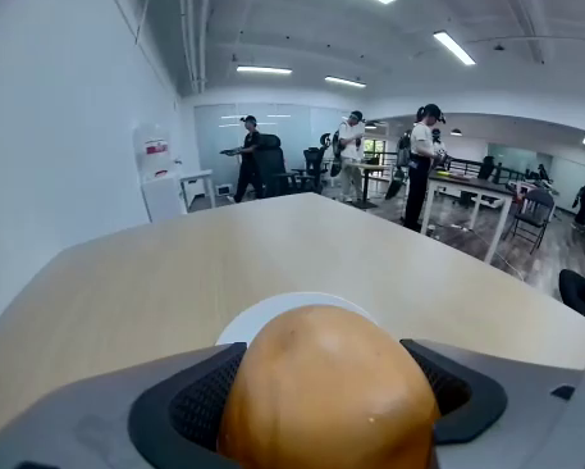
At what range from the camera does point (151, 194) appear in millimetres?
1443

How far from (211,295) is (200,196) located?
5.203 m

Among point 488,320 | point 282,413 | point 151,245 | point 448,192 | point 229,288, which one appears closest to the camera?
point 282,413

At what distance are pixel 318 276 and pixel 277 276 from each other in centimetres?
5.8

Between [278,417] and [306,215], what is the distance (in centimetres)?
47.3

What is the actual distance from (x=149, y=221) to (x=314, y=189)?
1.760 metres

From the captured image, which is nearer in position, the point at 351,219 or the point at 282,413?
the point at 282,413

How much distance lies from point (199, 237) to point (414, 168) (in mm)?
2120

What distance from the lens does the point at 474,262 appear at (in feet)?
0.781

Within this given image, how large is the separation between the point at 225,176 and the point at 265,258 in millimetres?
4924

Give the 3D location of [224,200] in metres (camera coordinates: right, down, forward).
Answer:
(-1.503, -0.754, 4.261)

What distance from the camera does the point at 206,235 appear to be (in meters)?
0.447

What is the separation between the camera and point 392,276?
0.787 feet

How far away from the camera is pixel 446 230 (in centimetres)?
201.7

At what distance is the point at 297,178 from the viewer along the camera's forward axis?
236.6 cm

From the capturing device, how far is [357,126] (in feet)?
9.758

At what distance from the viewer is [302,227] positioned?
44.2 centimetres

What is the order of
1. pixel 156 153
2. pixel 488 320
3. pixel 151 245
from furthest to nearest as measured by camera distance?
pixel 156 153 → pixel 151 245 → pixel 488 320

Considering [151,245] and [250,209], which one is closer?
[151,245]

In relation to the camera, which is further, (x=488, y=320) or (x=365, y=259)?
(x=365, y=259)

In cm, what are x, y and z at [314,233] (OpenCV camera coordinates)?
(4.5, -0.2, 40.2)

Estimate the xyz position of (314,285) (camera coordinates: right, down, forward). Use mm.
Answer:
(27, 66, 244)

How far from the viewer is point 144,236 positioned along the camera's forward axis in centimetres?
49.4
